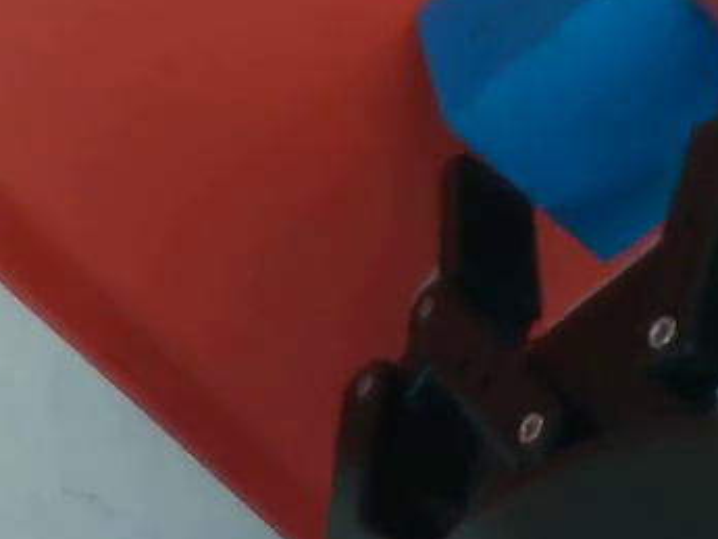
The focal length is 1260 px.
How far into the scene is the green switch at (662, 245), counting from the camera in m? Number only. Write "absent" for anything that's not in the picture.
absent
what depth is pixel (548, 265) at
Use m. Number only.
0.32
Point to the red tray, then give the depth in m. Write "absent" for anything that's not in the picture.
(140, 13), 0.27 m
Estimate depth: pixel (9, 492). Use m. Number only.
0.36
